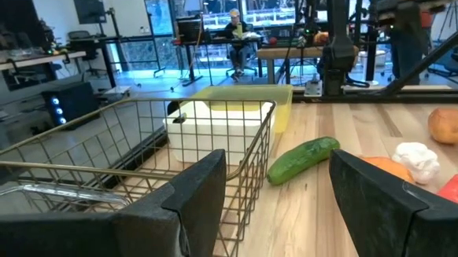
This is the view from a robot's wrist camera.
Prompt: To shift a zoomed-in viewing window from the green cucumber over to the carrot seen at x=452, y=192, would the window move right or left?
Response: Right

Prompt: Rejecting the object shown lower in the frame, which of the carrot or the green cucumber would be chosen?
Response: The green cucumber

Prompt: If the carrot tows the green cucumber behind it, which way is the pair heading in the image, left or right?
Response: Right

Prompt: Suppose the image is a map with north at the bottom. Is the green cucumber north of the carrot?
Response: No

